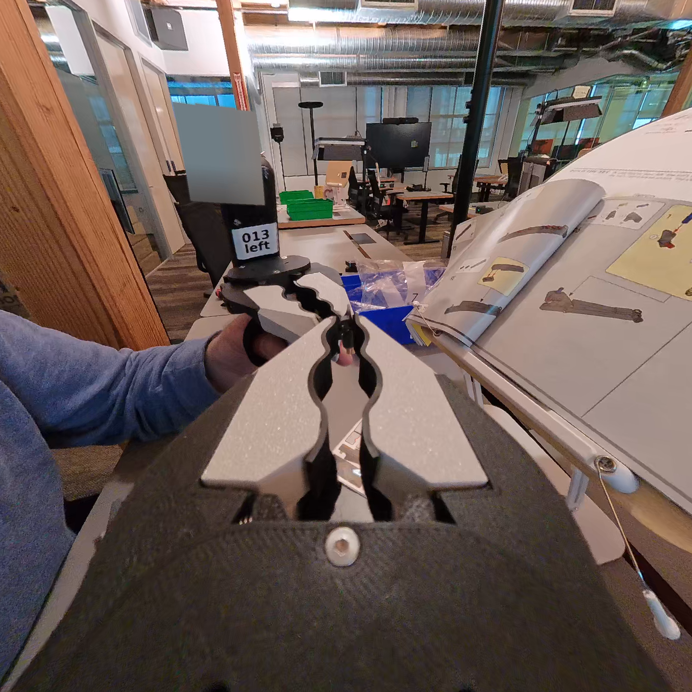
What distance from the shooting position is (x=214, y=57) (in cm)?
482.9

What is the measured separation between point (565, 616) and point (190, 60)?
23.704 feet

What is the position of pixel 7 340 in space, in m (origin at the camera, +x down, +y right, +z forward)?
(-0.006, -0.359, 0.308)

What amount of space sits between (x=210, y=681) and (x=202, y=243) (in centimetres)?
122.9

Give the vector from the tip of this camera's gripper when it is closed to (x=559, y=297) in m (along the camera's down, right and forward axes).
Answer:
(-0.029, 0.194, 0.113)

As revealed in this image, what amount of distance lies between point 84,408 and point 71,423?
0.02 metres

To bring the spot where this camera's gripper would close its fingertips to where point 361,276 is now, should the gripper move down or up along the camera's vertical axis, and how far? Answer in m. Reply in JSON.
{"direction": "up", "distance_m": 0.119}

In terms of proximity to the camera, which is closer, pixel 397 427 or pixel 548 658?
pixel 548 658

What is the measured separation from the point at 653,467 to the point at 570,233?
21.6cm

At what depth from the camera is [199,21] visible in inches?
179.94

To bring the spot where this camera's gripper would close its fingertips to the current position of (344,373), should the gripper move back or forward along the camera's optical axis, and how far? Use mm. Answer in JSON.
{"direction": "forward", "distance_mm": 416}

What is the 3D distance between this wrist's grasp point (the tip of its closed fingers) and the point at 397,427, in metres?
0.09

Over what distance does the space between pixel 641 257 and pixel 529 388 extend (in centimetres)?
13.7

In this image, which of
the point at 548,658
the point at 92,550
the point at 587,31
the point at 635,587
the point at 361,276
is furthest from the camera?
the point at 587,31

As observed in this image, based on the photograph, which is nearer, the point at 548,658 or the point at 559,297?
the point at 548,658

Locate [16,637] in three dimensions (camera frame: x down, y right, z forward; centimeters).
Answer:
(25.5, -28.8, 25.4)

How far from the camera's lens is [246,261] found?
26.9cm

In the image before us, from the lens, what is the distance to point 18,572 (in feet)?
0.87

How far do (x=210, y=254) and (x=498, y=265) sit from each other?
109.2 centimetres

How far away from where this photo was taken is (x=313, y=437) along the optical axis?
73 millimetres

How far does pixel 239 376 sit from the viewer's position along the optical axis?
29.5 centimetres

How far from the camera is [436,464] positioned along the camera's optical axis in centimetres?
6.7

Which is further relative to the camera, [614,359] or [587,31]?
[587,31]

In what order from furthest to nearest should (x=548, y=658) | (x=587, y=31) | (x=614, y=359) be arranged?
(x=587, y=31) → (x=614, y=359) → (x=548, y=658)

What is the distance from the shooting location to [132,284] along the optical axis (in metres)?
0.73

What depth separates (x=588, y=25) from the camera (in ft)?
12.99

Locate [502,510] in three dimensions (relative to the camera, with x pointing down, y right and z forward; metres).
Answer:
(0.033, 0.032, 0.058)
